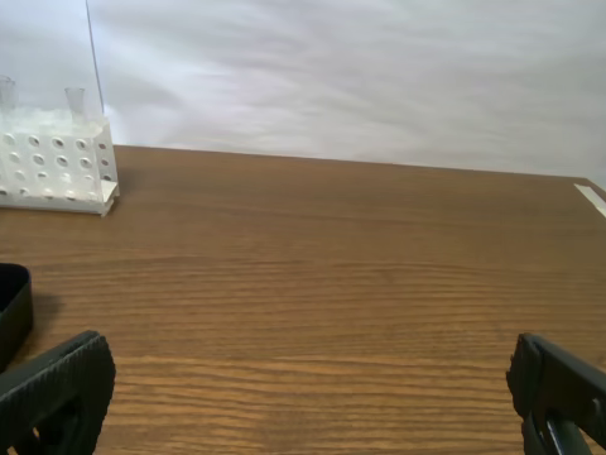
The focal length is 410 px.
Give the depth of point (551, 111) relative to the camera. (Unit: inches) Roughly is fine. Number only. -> 25
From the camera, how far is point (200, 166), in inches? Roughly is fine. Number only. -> 22
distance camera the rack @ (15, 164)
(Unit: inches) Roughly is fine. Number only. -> 16
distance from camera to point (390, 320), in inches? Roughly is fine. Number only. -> 14
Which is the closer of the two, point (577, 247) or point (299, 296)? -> point (299, 296)
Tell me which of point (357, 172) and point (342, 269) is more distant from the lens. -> point (357, 172)
